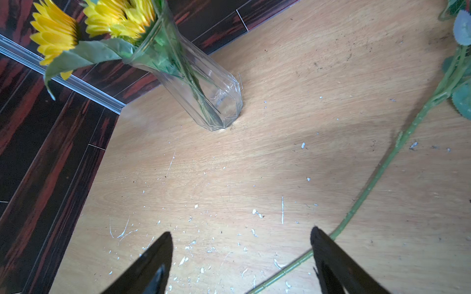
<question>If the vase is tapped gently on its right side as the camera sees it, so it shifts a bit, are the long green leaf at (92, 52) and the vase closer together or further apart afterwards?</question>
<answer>closer together</answer>
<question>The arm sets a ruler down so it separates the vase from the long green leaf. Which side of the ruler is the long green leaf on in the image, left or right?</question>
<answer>left</answer>
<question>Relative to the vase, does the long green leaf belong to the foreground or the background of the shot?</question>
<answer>the foreground</answer>
